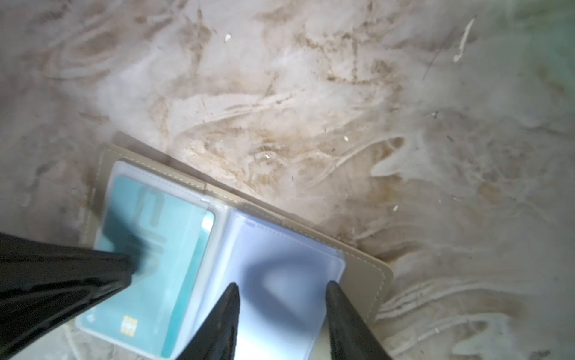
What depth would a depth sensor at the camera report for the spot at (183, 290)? 106mm
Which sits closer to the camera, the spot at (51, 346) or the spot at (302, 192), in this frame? The spot at (302, 192)
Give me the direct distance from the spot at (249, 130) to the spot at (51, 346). 180mm
